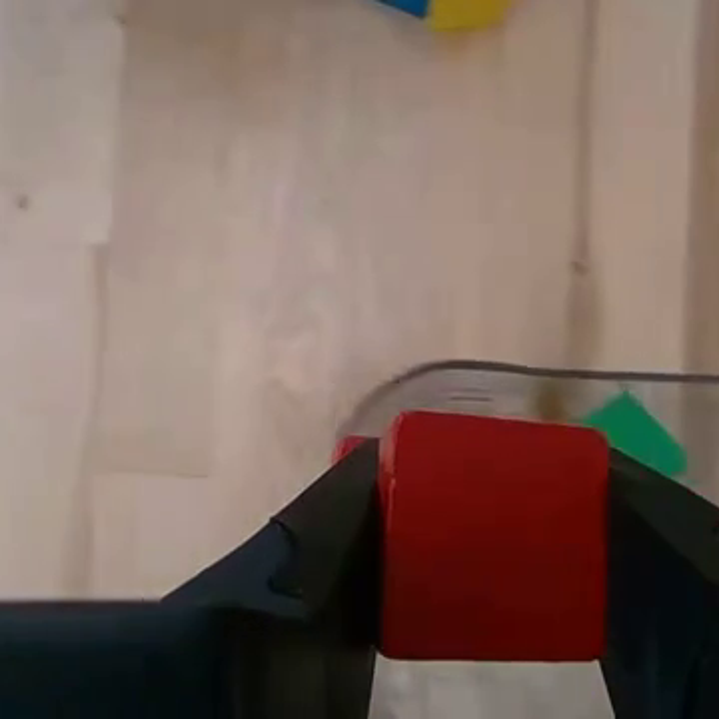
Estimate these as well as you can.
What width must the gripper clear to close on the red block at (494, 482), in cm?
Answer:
2.8 cm.
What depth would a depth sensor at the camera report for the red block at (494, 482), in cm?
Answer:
8.2 cm.
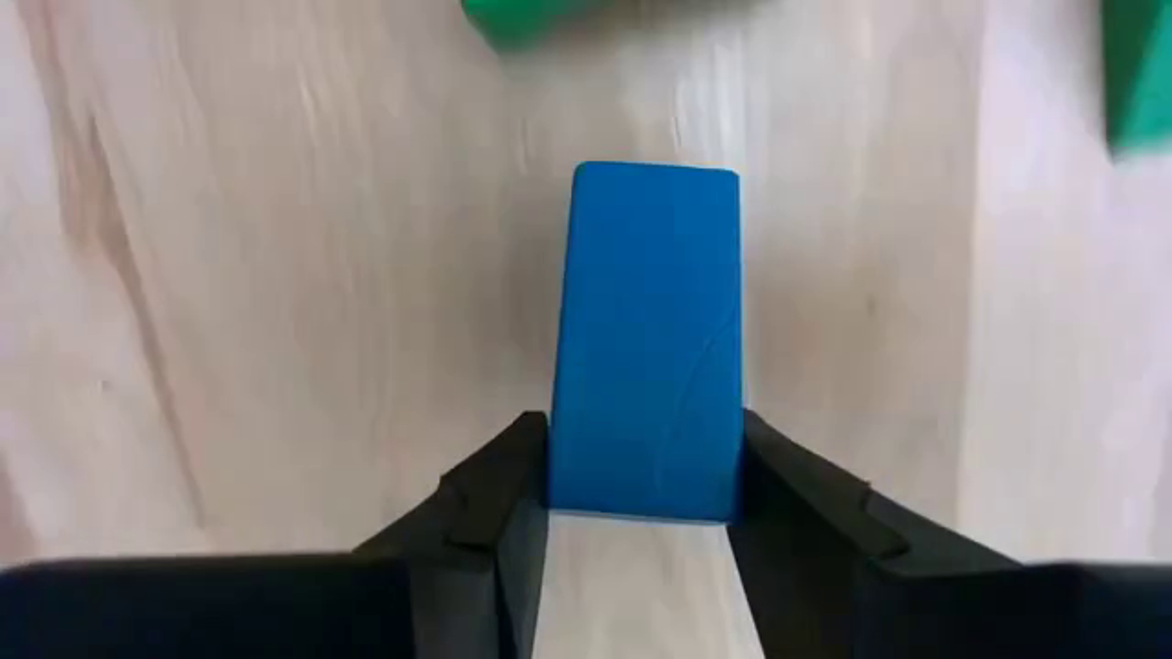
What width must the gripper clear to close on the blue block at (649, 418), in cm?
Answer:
2.7 cm.
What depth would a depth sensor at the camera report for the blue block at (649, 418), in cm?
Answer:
8.7 cm.
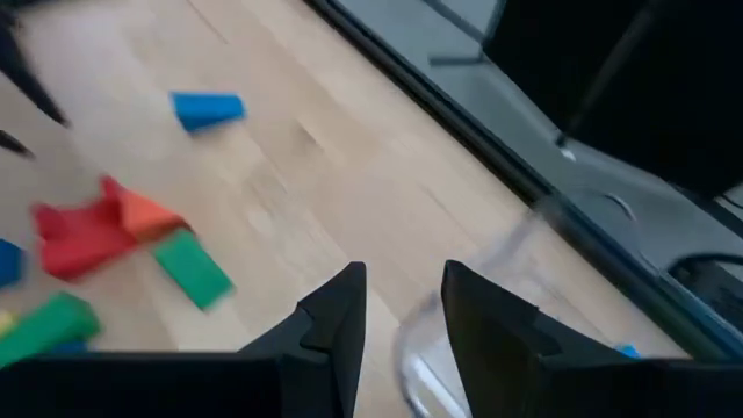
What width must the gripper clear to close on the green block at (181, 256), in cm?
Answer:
2.9 cm.
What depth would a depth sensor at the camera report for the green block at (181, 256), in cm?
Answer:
28.6 cm.
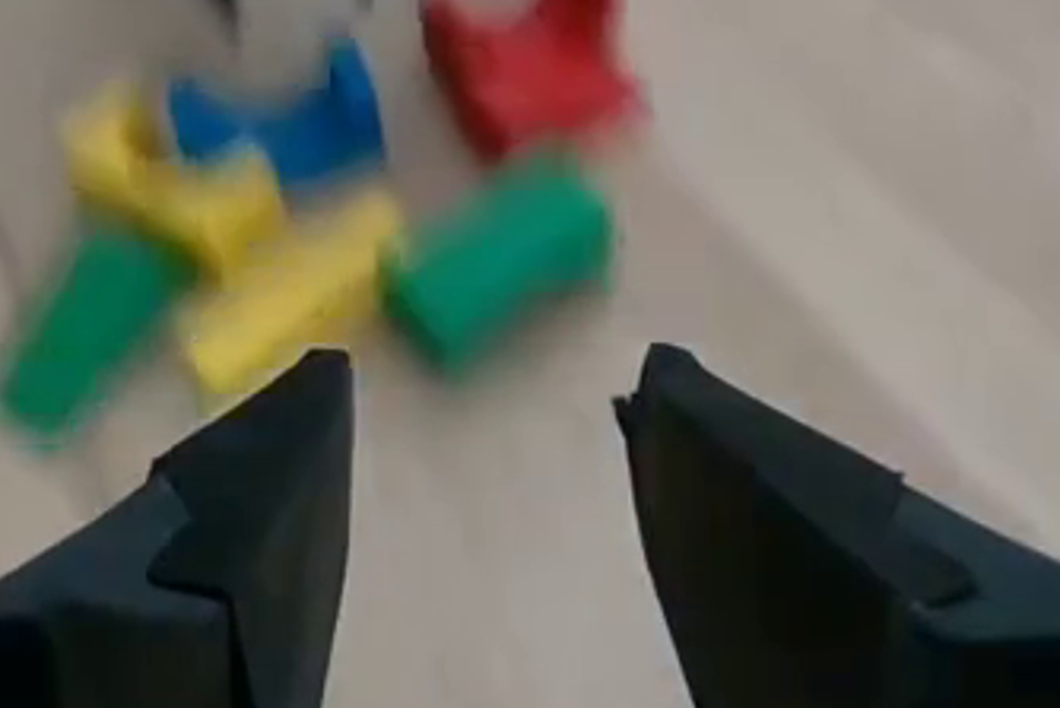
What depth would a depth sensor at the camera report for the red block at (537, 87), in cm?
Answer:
31.8 cm.
